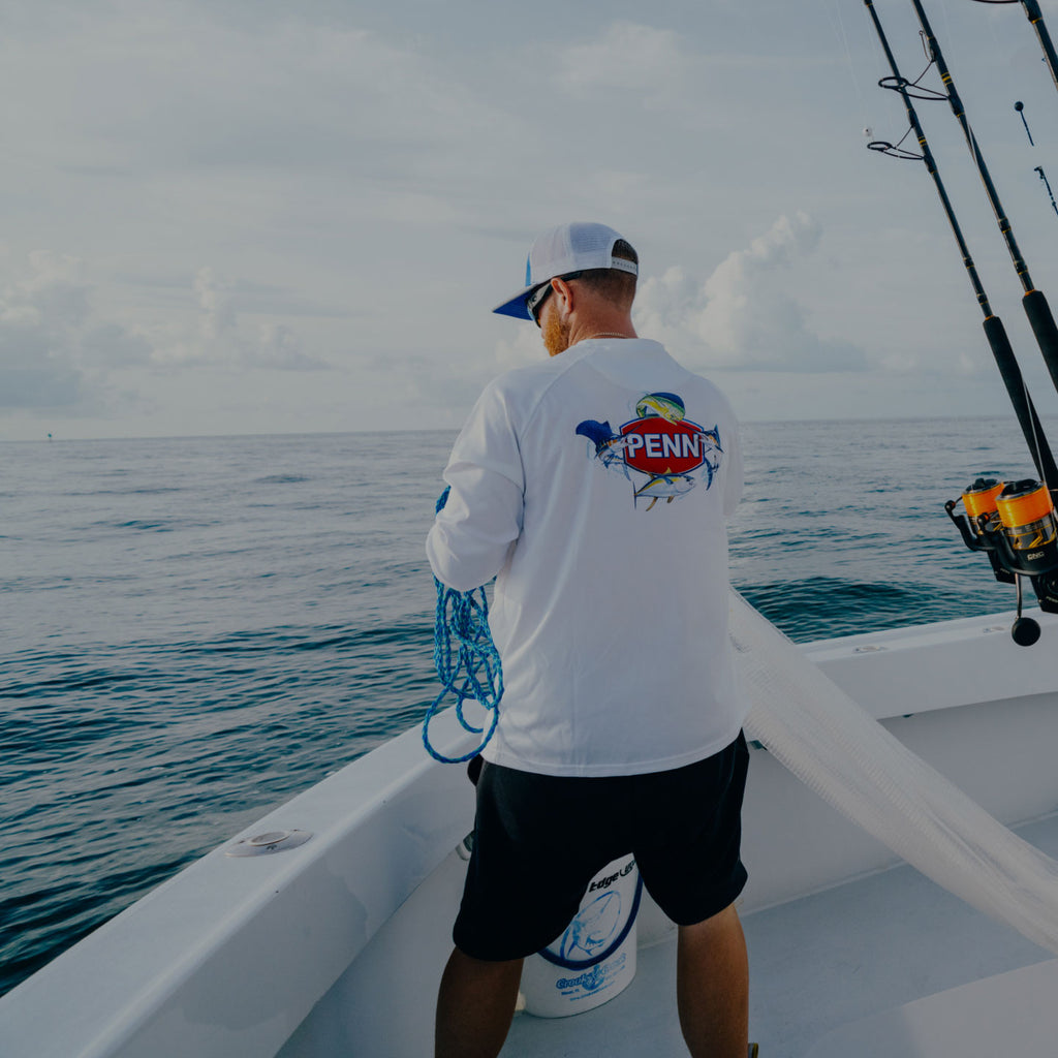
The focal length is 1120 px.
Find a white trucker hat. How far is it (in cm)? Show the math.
Location: (565, 259)
Edge pixels: (492, 310), (616, 231)
Apparent span = √((616 − 492)² + (310 − 231)²) = 147 px
Actual span ≈ 22.8 cm
Distance = focal length × actual span / apparent span = 1120 × 22.8 / 147 = 173.7 cm
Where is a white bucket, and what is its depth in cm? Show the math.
Location: (589, 948)
Edge pixels: (545, 1016), (633, 860)
Apparent span = √((633 − 545)² + (1016 − 860)²) = 179 px
Actual span ≈ 37.7 cm
Distance = focal length × actual span / apparent span = 1120 × 37.7 / 179 = 235.9 cm
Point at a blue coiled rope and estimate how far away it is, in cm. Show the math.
Location: (465, 660)
Edge pixels: (445, 489), (469, 757)
Apparent span = √((469 − 445)² + (757 − 489)²) = 269 px
Actual span ≈ 45.2 cm
Distance = focal length × actual span / apparent span = 1120 × 45.2 / 269 = 188.2 cm
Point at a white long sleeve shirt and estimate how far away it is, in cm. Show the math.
Location: (601, 558)
Edge pixels: (582, 342), (617, 774)
Apparent span = √((617 − 582)² + (774 − 342)²) = 433 px
Actual span ≈ 62.4 cm
Distance = focal length × actual span / apparent span = 1120 × 62.4 / 433 = 161.4 cm
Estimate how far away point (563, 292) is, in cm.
175.9
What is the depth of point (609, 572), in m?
1.593
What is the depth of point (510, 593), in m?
1.655
